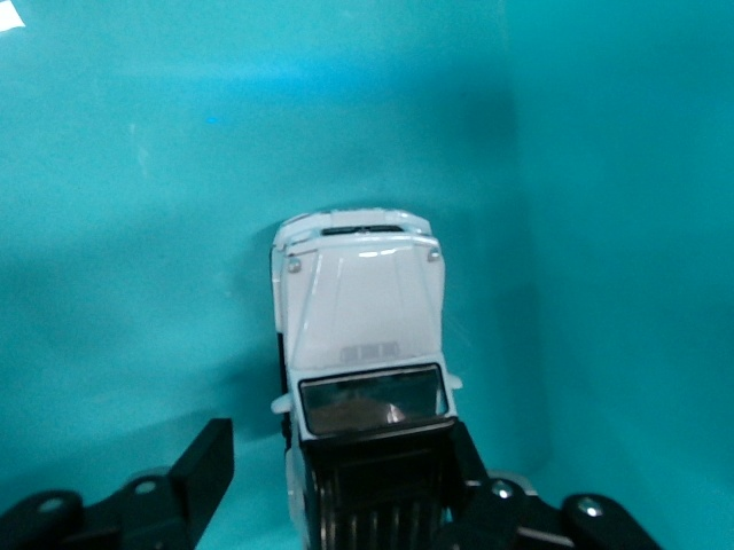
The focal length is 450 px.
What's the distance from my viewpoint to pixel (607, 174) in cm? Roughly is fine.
13
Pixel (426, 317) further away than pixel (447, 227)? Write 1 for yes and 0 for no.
0
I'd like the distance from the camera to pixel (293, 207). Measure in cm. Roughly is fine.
14
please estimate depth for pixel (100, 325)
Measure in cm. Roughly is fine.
14
